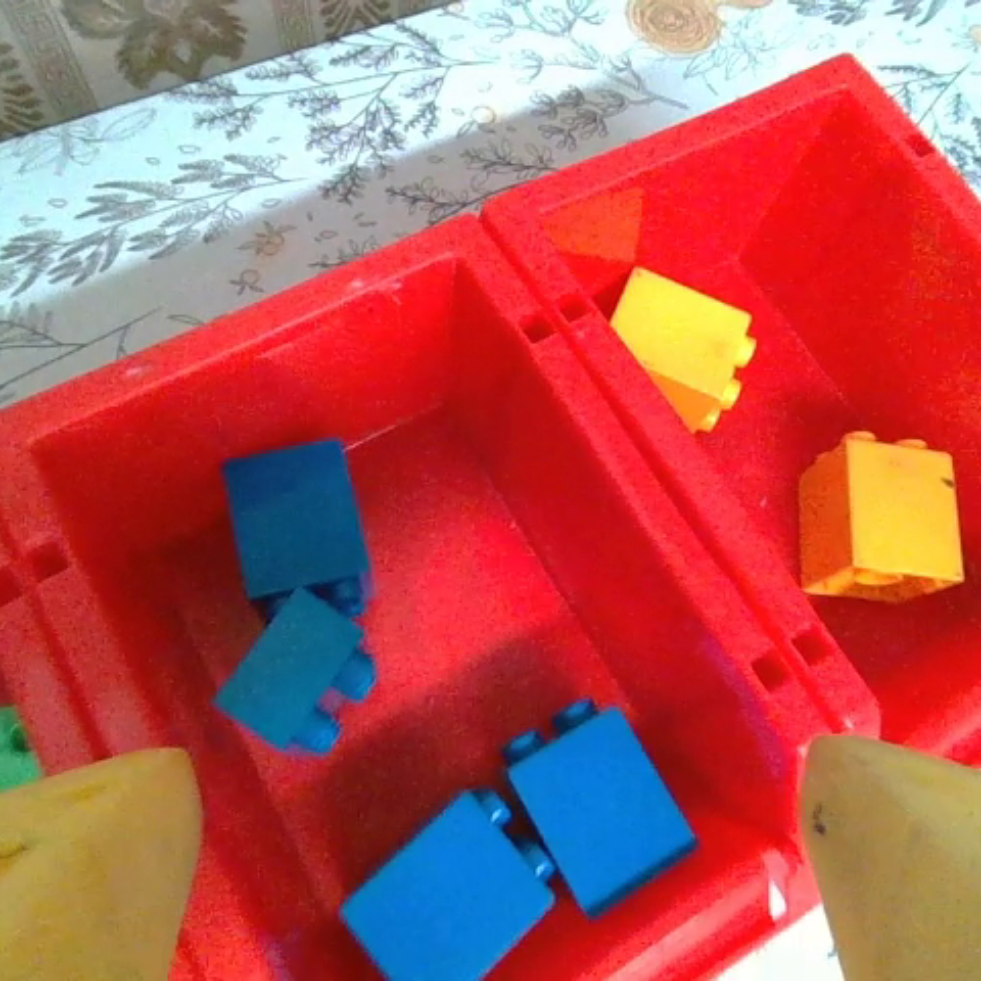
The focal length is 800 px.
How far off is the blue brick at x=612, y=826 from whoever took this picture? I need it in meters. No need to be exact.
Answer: 0.19 m
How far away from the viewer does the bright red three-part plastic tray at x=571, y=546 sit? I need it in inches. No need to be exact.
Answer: 8 in
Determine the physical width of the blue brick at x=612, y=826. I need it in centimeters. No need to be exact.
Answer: 3 cm
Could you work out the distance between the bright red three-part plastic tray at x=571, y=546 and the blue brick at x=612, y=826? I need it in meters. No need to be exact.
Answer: 0.07 m
